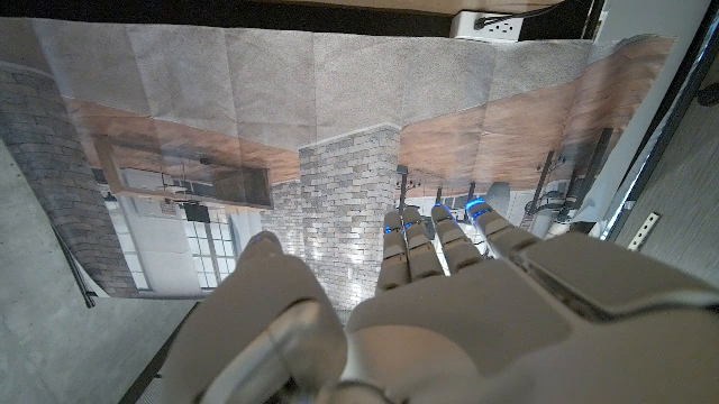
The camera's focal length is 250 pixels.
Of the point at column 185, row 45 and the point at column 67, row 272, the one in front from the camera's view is the point at column 185, row 45.
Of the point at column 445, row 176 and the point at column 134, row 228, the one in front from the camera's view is the point at column 445, row 176.
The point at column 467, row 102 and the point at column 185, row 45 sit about 704mm from each other.
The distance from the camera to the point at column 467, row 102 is 628mm.
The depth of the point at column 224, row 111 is 659mm.
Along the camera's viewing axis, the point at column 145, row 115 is 669mm out.
